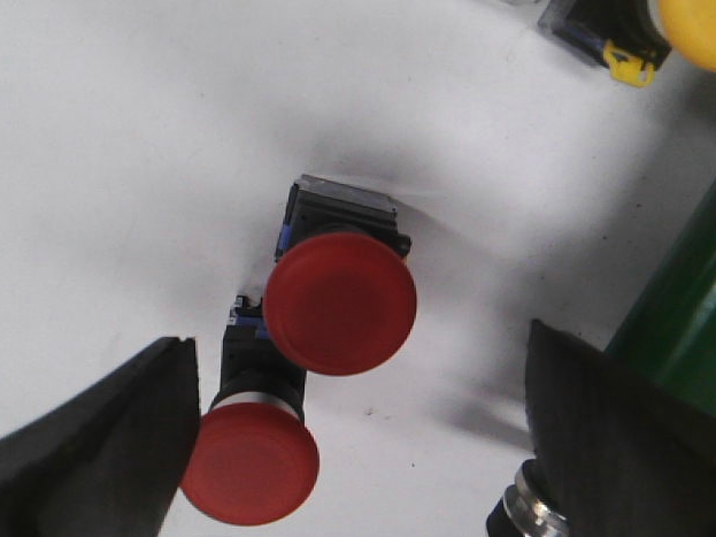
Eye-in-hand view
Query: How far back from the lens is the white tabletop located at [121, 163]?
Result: 19.8 cm
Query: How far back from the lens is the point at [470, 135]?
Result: 20.1 cm
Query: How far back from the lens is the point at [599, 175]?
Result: 20.8 cm
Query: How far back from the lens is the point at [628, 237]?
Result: 21.8 cm
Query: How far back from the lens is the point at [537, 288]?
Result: 22.4 cm
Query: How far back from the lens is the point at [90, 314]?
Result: 21.8 cm
